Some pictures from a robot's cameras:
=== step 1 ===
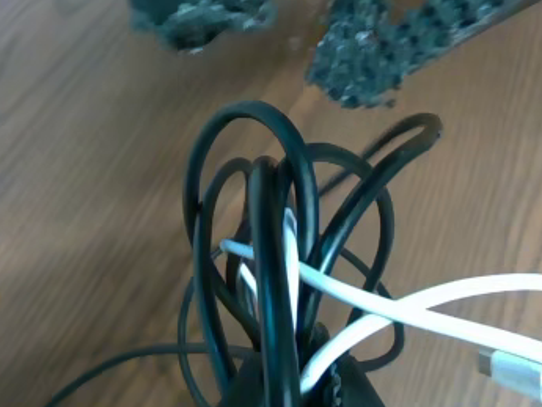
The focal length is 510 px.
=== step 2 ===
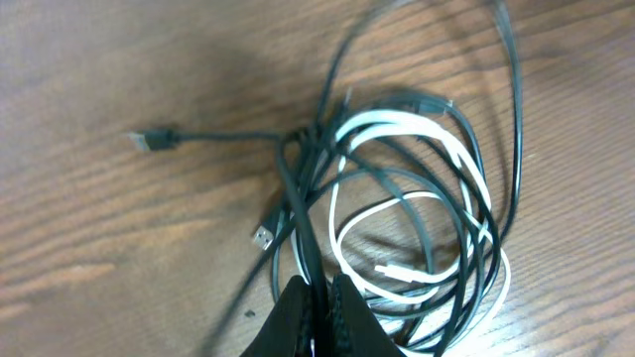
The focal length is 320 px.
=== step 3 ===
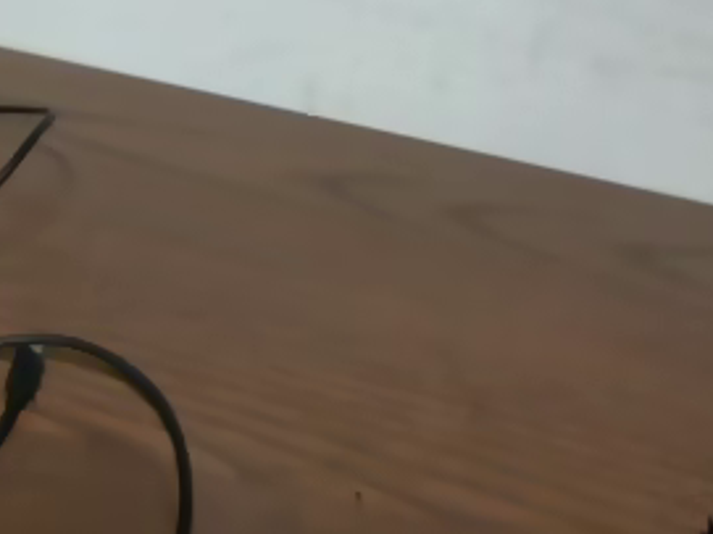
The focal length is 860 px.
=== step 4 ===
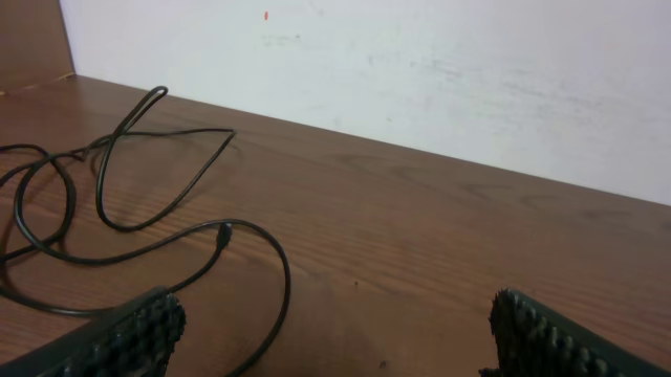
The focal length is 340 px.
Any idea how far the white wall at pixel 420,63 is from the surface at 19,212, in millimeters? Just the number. 533
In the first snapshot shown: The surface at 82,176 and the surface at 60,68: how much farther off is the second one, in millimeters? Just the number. 61
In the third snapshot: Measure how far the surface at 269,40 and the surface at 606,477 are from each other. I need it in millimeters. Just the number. 374
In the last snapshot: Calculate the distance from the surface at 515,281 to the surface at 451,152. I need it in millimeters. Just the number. 297
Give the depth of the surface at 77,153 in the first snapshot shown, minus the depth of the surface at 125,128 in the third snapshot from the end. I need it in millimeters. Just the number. 168
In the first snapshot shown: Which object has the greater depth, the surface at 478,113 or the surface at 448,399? surface at 478,113
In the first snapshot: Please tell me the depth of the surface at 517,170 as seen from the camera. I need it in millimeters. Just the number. 340
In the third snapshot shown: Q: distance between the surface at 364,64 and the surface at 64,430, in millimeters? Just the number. 361
